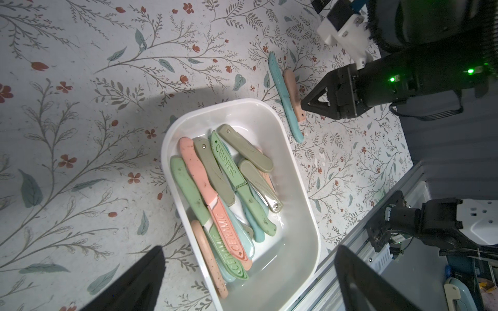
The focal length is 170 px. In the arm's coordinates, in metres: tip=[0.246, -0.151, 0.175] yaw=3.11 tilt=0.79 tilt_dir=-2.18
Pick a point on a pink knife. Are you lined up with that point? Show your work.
Pink knife: at (232, 243)
Spot straight below the gripper: (194, 216)
Offset right in the image ≈ 0.046 m
Offset up in the image ≈ -0.033 m
Image right, in the arm's axes = (cos(yaw), sin(yaw)) = (cos(3.11), sin(3.11)) = (-1.000, 0.032)
Image up, in the arm's axes = (-sin(yaw), cos(yaw)) = (-0.032, -1.000)
Move = offset right × image right + offset up × image up = 0.046 × (-1.000, 0.032) + (-0.033) × (-0.032, -1.000) = (-0.045, 0.034) m
New position = tip + move = (0.246, -0.151) + (-0.045, 0.034) = (0.201, -0.117) m
Distance to move = √((-0.045)² + 0.034²) = 0.056 m
Lined up (within 0.02 m)? 0.056 ≥ 0.02, so no
